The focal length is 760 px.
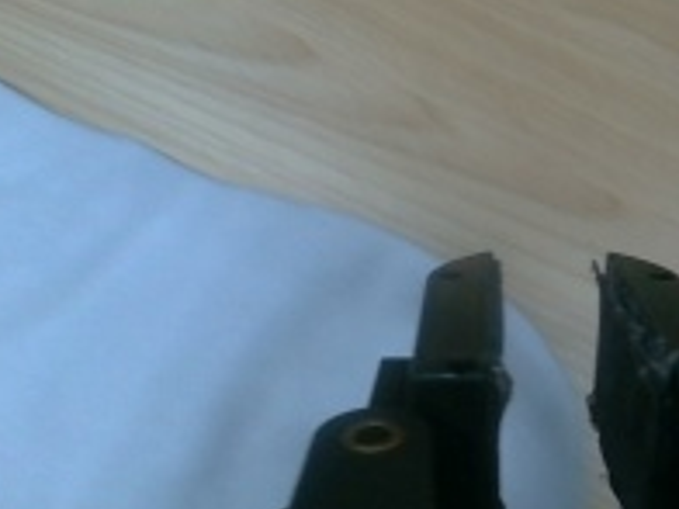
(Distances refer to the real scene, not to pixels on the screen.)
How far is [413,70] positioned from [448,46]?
0.040ft

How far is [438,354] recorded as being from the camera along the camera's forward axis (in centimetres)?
7.8

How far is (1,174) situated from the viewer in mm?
180

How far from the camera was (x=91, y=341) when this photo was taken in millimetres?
166

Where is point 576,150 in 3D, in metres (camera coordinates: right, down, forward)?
(0.059, -0.026, 0.182)

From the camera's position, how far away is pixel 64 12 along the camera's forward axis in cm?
19.6

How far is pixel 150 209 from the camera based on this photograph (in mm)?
177

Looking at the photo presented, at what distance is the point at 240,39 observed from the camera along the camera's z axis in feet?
0.636

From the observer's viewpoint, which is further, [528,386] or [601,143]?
[601,143]

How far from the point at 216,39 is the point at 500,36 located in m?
0.071

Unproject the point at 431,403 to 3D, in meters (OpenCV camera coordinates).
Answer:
(0.009, 0.015, 0.075)

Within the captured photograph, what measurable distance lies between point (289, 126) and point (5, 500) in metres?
0.098

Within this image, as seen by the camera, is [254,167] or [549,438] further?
[254,167]

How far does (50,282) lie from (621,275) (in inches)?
4.90

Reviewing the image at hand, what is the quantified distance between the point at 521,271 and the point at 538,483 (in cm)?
4.8

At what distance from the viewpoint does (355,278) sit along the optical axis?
0.560ft

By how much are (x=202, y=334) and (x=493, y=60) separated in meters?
0.099

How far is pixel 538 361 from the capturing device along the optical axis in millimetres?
163

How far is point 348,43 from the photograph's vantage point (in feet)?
0.635

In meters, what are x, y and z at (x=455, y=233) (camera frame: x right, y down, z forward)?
(0.027, -0.005, 0.175)

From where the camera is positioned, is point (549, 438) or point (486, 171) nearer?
point (549, 438)
